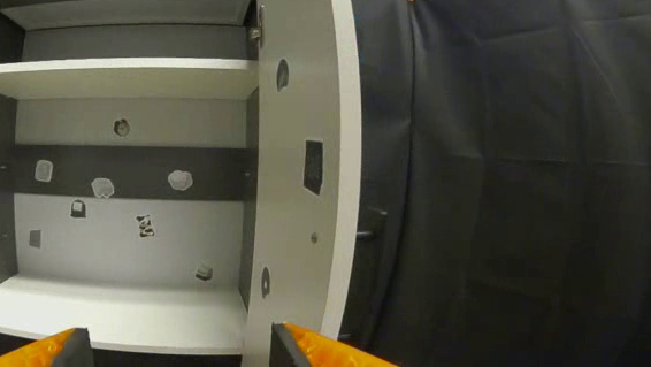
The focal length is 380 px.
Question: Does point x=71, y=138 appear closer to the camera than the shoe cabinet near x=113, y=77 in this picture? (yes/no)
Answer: No

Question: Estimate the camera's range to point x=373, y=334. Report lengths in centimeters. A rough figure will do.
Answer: 127 cm

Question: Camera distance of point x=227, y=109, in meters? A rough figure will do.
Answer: 0.78 m

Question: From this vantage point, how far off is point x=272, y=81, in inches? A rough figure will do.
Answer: 17 in

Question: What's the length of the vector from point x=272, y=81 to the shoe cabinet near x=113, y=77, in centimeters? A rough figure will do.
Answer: 27 cm

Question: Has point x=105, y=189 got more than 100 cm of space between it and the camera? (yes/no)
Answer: No

